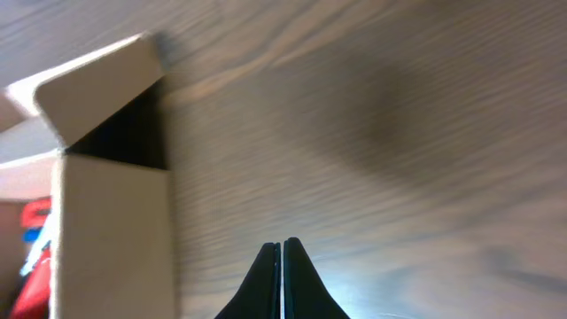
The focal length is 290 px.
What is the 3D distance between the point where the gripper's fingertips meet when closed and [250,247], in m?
0.143

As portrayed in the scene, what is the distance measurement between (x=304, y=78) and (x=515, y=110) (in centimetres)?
14.7

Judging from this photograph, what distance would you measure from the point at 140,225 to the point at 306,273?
19.3cm

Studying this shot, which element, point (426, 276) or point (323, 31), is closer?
point (426, 276)

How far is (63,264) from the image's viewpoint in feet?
0.550

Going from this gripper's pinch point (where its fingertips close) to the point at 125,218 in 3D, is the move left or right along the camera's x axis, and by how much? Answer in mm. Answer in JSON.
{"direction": "left", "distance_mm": 113}

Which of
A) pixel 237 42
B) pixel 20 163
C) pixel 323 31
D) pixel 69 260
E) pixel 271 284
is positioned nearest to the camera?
pixel 271 284

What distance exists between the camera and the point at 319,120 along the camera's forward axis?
227 millimetres

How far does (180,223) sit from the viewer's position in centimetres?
25.4

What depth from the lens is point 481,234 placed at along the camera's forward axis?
184 mm

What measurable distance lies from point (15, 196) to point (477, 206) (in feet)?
1.309

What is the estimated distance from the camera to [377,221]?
0.669 feet

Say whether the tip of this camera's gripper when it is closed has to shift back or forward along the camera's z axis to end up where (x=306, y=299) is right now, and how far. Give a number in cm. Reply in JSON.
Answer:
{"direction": "back", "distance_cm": 3.7}

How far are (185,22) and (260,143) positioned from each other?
15.1 centimetres

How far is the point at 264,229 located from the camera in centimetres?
22.9

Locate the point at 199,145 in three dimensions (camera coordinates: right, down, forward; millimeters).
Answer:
(-73, -11, 258)

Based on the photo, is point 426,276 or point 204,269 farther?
point 204,269

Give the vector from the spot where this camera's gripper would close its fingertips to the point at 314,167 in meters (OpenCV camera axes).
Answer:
(0.027, -0.028, 0.129)

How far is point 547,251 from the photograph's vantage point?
0.565 feet

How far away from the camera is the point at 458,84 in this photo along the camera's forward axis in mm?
200

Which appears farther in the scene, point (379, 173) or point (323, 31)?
point (323, 31)

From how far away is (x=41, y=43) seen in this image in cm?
34.8

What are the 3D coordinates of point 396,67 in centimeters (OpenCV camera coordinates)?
(8.6, -6.8, 21.4)

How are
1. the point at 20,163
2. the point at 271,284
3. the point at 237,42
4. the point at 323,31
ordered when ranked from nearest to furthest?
the point at 271,284
the point at 20,163
the point at 323,31
the point at 237,42

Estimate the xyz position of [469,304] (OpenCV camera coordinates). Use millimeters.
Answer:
(120, 93, 181)

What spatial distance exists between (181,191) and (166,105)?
0.086 meters

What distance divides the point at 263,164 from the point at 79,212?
12.9 cm
